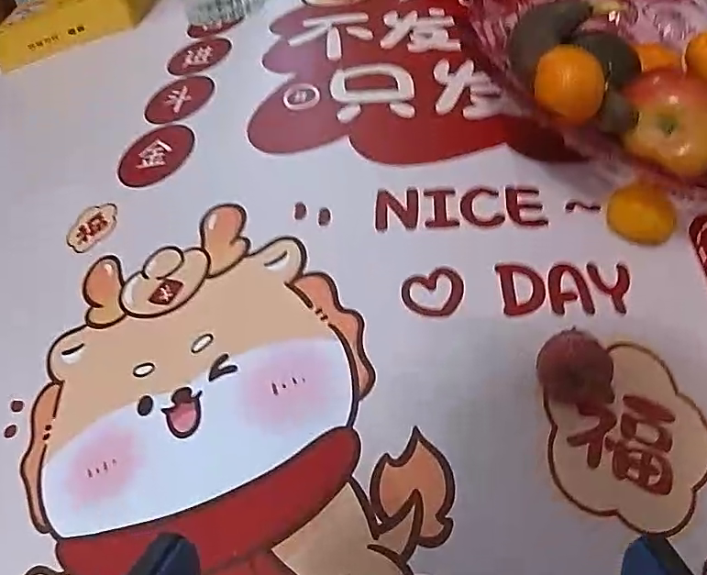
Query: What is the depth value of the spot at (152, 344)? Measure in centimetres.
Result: 26cm
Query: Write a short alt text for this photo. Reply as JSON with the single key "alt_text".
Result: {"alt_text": "Fruit on a table with a festive cartoon print"}
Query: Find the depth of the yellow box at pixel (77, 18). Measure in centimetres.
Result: 49cm
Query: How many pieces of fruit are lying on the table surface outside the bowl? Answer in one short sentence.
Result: There are two pieces of fruit outside the bowl.
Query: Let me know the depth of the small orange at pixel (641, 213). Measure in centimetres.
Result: 26cm
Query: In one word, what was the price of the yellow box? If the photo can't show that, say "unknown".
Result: Unknown
